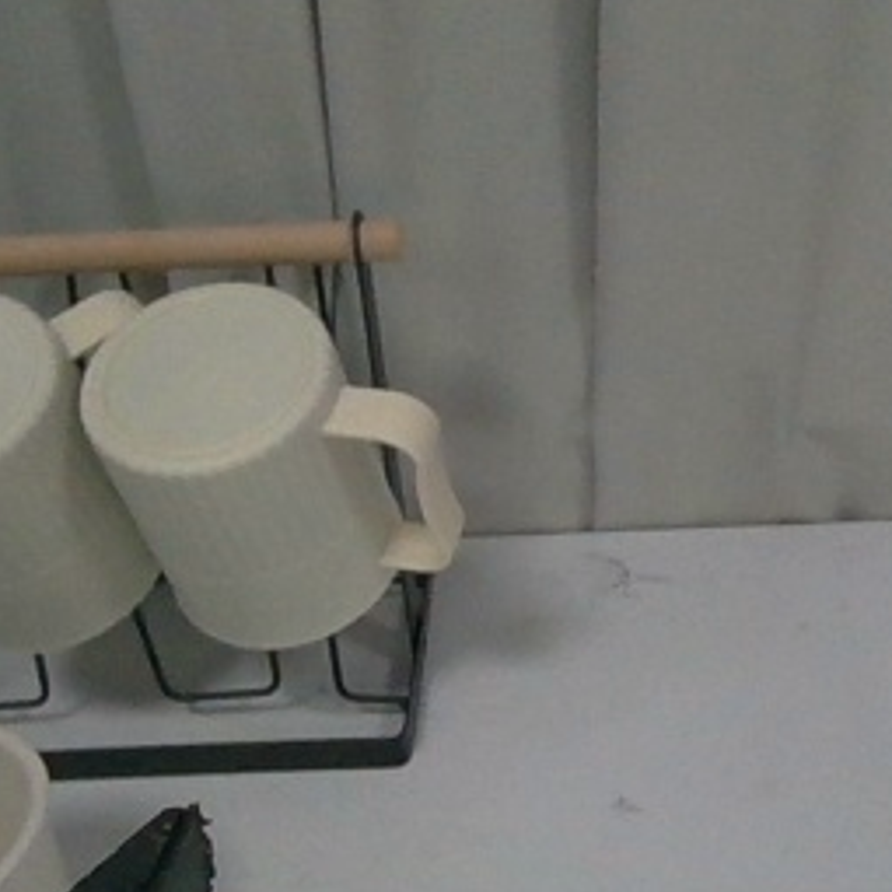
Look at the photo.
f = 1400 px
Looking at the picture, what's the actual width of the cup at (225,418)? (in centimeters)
Approximately 8.0 centimeters.
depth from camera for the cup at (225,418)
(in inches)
Approximately 15.5 inches.
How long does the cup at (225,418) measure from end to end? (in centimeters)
Approximately 11.4 centimeters.
